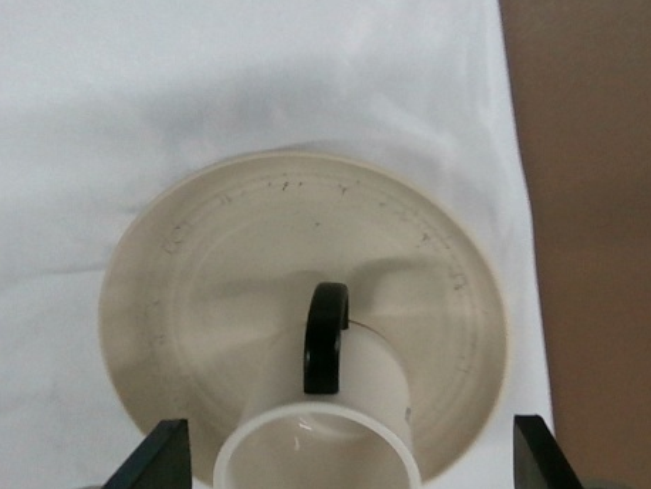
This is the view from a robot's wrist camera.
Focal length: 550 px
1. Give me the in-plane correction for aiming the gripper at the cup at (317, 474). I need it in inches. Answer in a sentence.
In its own frame, the gripper should go toward the cup by 1.2 in to the left and 4.2 in down.
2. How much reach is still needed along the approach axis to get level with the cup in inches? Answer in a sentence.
Looking down the gripper's axis, the fingertips are behind the cup by 6.0 in.
